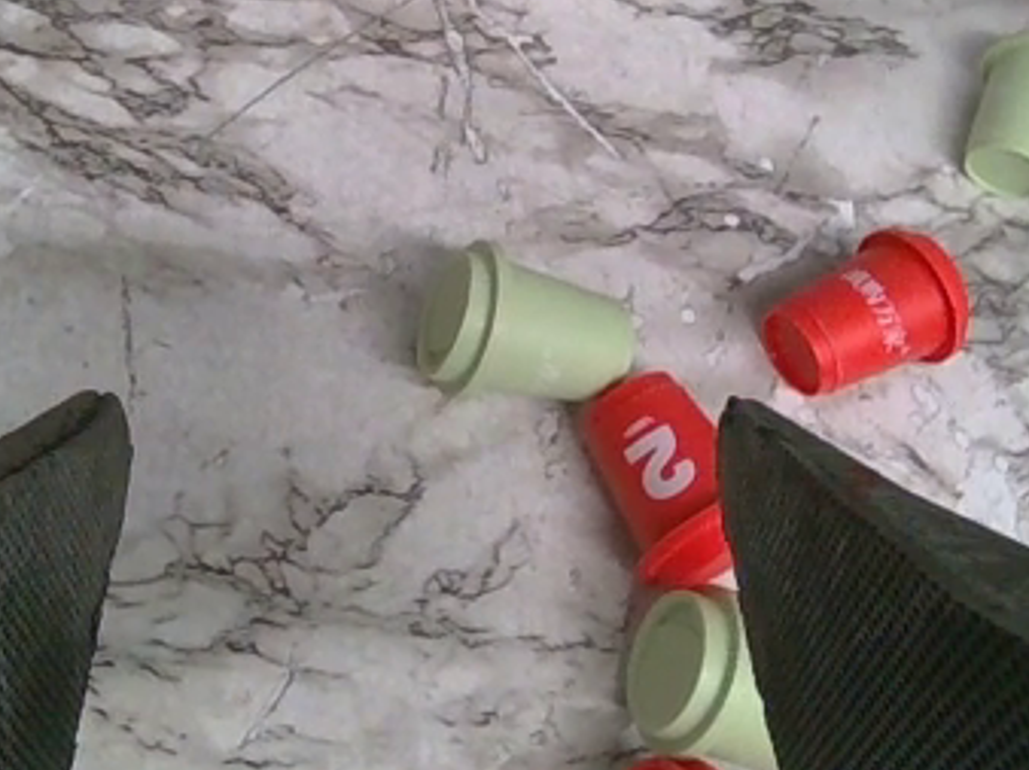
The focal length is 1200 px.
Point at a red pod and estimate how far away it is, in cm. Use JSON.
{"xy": [896, 305], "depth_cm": 28.5}
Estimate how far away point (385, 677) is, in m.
0.248
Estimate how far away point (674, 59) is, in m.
0.344
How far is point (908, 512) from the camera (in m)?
0.105
